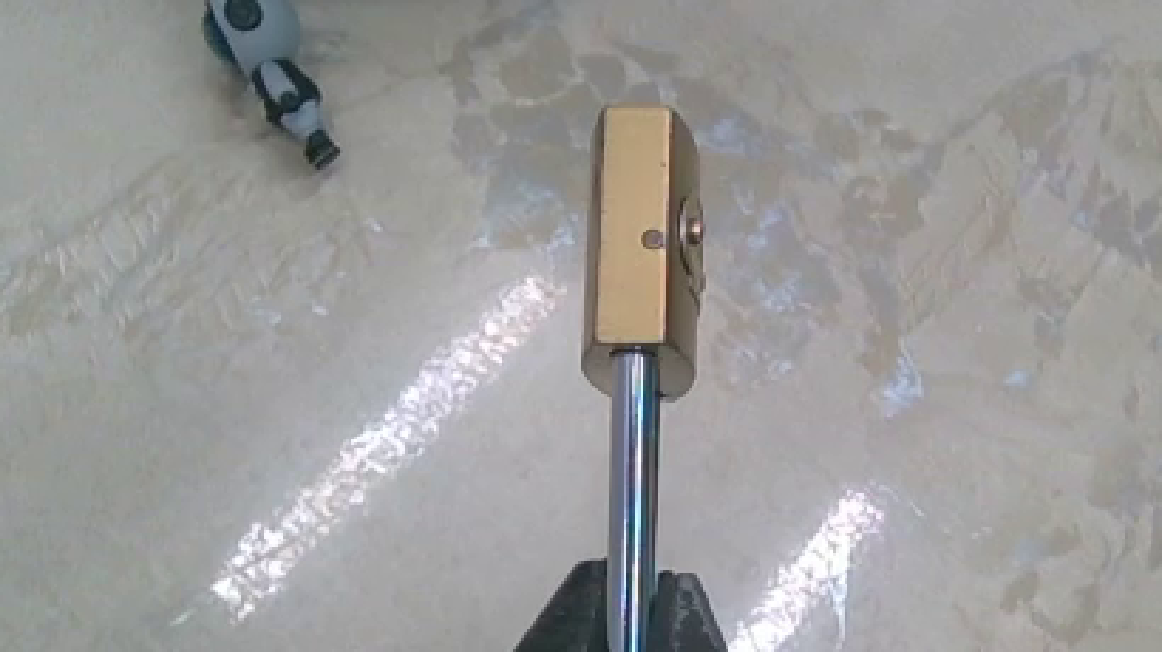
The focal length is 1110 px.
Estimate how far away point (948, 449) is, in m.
0.367
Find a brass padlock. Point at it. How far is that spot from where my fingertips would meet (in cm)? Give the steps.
Where the fingertips would meet: at (637, 594), depth ~ 14.8 cm
Brass padlock: at (644, 245), depth ~ 11.5 cm
Forward = object depth - fingertip depth = 11.5 - 14.8 = -3.3 cm
Right of the fingertips ~ 0.3 cm
Down from the fingertips ~ -4.2 cm
Straight-line distance = sqrt(forward**2 + right**2 + down**2) = sqrt((-3.3)**2 + 0.3**2 + (-4.2)**2) = 5.3 cm
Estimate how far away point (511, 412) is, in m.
0.319
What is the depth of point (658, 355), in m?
0.117
